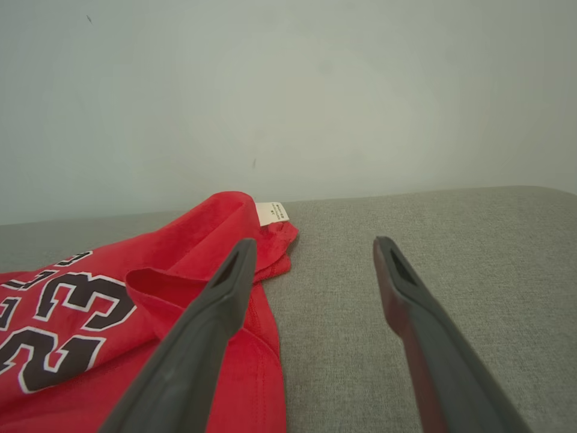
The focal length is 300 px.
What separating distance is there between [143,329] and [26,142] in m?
0.54

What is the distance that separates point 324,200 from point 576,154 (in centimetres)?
39.1

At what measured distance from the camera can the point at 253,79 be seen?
0.44 m

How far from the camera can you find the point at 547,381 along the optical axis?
0.14m

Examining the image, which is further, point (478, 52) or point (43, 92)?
point (43, 92)

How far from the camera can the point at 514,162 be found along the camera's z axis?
41.6 cm

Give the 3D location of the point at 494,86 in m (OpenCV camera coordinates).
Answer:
(0.278, -0.176, 0.376)

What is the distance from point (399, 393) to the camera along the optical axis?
15.5 centimetres

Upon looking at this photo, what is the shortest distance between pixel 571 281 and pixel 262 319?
9.35 inches

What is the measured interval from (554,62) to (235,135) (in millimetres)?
449

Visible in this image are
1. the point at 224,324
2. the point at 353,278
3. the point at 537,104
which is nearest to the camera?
the point at 224,324

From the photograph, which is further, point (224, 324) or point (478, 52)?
point (478, 52)

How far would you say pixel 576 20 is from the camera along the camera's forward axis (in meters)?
0.32

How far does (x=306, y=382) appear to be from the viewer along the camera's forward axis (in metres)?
0.17

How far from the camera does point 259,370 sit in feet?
0.58

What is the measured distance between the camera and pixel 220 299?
0.265 feet

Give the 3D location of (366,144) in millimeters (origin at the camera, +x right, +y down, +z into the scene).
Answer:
(120, -111, 451)

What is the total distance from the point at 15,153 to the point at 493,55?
30.70 inches

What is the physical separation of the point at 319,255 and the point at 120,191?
46.4 centimetres

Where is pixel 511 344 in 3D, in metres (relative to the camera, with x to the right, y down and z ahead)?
(0.142, 0.082, 0.165)

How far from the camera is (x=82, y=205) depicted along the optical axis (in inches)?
24.11

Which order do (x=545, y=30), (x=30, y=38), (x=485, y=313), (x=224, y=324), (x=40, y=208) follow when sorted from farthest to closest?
(x=40, y=208)
(x=30, y=38)
(x=545, y=30)
(x=485, y=313)
(x=224, y=324)

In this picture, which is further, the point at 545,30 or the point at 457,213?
the point at 545,30
